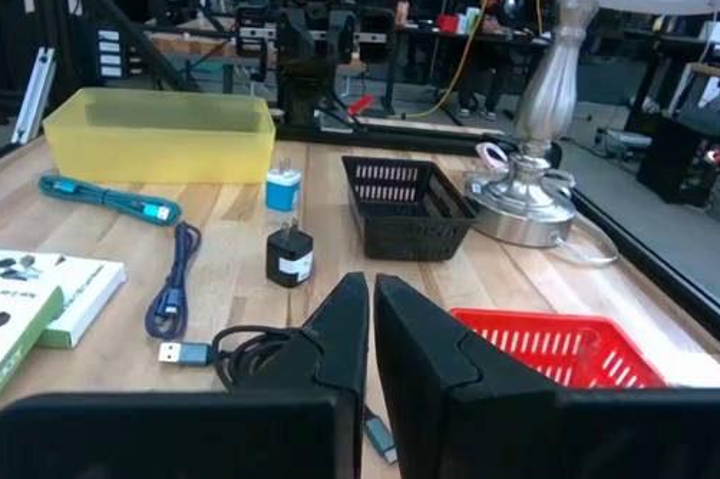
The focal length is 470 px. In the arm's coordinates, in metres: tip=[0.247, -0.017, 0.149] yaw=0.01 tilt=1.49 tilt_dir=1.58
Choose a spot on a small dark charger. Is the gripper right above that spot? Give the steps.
Small dark charger: pixel (287, 241)
Where the gripper would land: below the picture
Error right in the picture ≈ -0.042 m
Error up in the picture ≈ 0.249 m
Picture right, in the arm's axes = (cos(yaw), sin(yaw)) = (cos(0.01), sin(0.01)) = (1.000, 0.010)
Picture up, in the arm's axes = (-sin(yaw), cos(yaw)) = (-0.010, 1.000)
Move = error right * picture right + error up * picture up = -0.042 * (1.000, 0.010) + 0.249 * (-0.010, 1.000) = (-0.044, 0.249) m
Target = tip + move = (0.247, -0.017) + (-0.044, 0.249) = (0.203, 0.232) m
Length of the move = sqrt((-0.044)^2 + 0.249^2) = 0.253 m
Lined up (within 0.02 m)? 0.253 >= 0.02, so no
